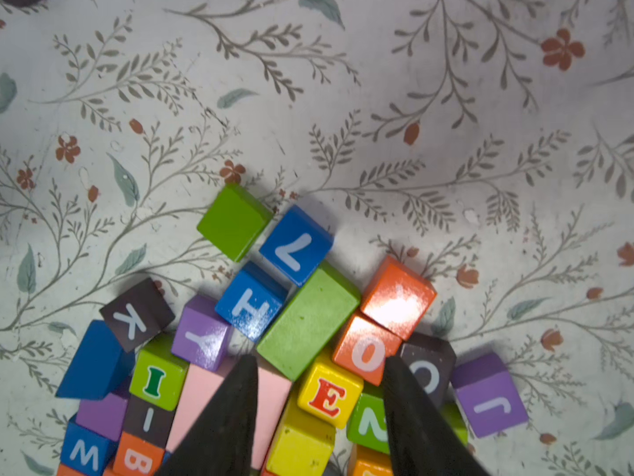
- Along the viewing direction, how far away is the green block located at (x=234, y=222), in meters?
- The green block located at (x=234, y=222) sits about 0.161 m away.
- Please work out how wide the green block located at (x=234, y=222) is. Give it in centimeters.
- That'd be about 2.9 cm.
